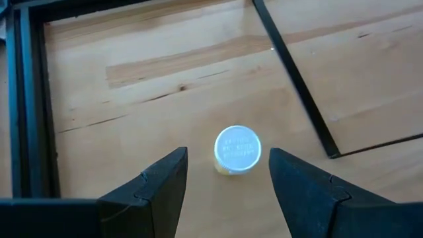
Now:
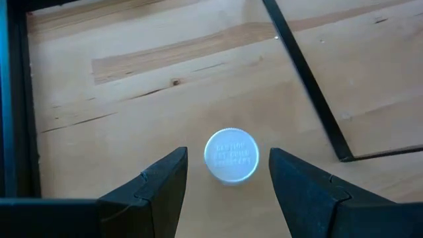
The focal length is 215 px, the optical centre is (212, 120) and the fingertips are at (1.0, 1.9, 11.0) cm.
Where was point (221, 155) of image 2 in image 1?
[229, 148]
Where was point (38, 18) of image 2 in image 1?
[54, 29]
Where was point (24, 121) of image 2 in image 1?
[45, 122]
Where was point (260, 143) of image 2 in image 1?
[261, 140]
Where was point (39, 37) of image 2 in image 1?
[56, 45]
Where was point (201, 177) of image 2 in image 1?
[204, 172]
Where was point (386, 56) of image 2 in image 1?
[368, 66]
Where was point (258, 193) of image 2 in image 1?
[258, 186]
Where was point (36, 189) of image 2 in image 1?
[55, 184]
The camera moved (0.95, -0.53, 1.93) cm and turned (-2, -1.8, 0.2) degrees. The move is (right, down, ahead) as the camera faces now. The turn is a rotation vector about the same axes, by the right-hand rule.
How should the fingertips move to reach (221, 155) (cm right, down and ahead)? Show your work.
In image 1: (229, 148)
Lens distortion: small
With the camera's turn undone = (229, 148) rotated by (2, 1.8, -0.2) degrees = (236, 140)
Disparity in x = 236 - 221 = 15 px
Pixels from centre = 236 - 212 = 24 px
Depth = (focal length * move right - pixels from centre * move ahead) / disparity = (215 * 0.95 - 24 * 1.93) / 15 = (204.25 - 46.32) / 15 = 157.93 / 15 = 10.5 cm
Right of the camera = (x - centre x) * depth / focal length = (221 - 212) * 10.5 / 215 = 0.4 cm
Down from the camera = (y - centre y) * depth / focal length = (155 - 120) * 10.5 / 215 = 1.7 cm
From the fingertips = (right, down, depth) - fingertips = (0.4, 1.7, 10.5) - (1.0, 1.9, 11.0) = (-0.6, -0.2, -0.5) cm
Between the fingers? yes
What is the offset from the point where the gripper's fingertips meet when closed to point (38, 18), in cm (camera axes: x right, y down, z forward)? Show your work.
In image 1: (54, 29)
Lens distortion: small
With the camera's turn undone = (54, 29) rotated by (2, 1.8, -0.2) degrees = (62, 23)
Disparity in x = 62 - 38 = 24 px
Pixels from centre = 62 - 212 = -150 px
Depth = (focal length * move right - pixels from centre * move ahead) / disparity = (215 * 0.95 - (-150) * 1.93) / 24 = (204.25 - (-289.5)) / 24 = 493.75 / 24 = 20.6 cm
Right of the camera ~ -17.0 cm
Down from the camera ~ -9.9 cm
From the fingertips = (right, down, depth) - fingertips = (-17.0, -9.9, 20.6) - (1.0, 1.9, 11.0) = (-18.0, -11.8, 9.6) cm
Between the fingers? no
